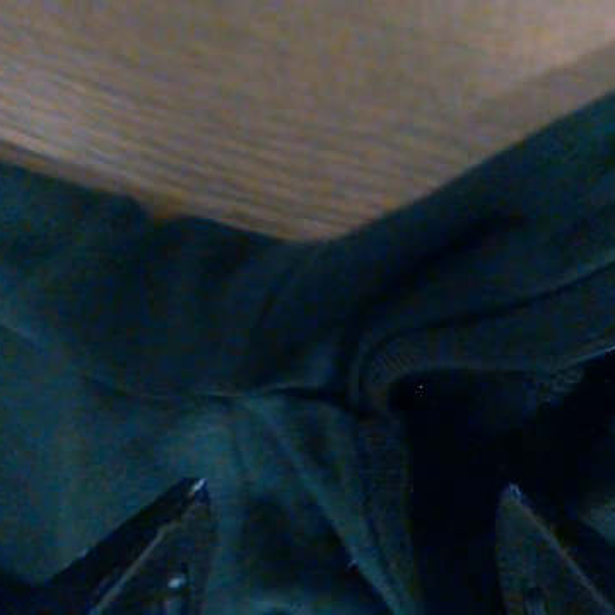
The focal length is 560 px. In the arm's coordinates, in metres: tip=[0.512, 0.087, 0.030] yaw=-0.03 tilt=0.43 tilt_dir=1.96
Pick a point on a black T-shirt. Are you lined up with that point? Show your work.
Black T-shirt: at (376, 342)
Where the gripper would land: (382, 447)
Offset right in the image ~ 0.000 m
Offset up in the image ~ 0.026 m
Image right, in the arm's axes = (cos(yaw), sin(yaw)) = (cos(-0.03), sin(-0.03)) = (1.000, -0.030)
Image up, in the arm's axes = (-sin(yaw), cos(yaw)) = (0.030, 1.000)
Move = offset right * image right + offset up * image up = 0.000 * (1.000, -0.030) + 0.026 * (0.030, 1.000) = (0.001, 0.026) m
Target = tip + move = (0.512, 0.087) + (0.001, 0.026) = (0.513, 0.113) m
Length of the move = sqrt(0.001**2 + 0.026**2) = 0.026 m
Lined up (within 0.02 m)? 0.026 >= 0.02, so no
